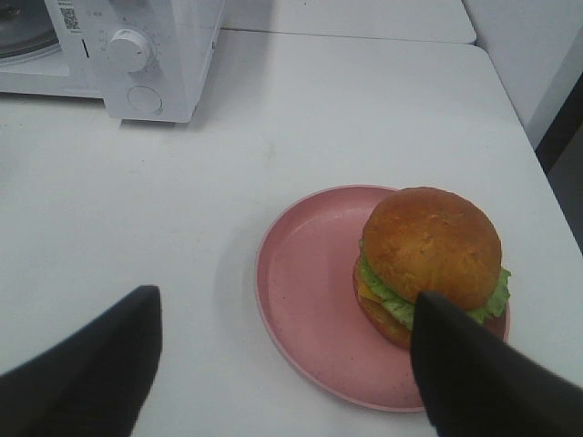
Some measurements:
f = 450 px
camera to the pink plate located at (306, 281) distance pls
Use cm. Number only.
=> 39.8
Compare the surface at (247, 254) with the burger located at (429, 260): which one is closer to the camera?
=> burger located at (429, 260)
What is the depth value of the surface at (446, 159), in cm? Number only.
=> 51.3
Which is farther from the spot the photo was taken from, the surface at (223, 78) or the surface at (279, 196)?
=> surface at (223, 78)
Which is the more faraway one, the surface at (32, 238) or the surface at (542, 391)?
=> surface at (32, 238)
is the surface at (363, 96) closer than 100 centimetres to the camera
=> Yes
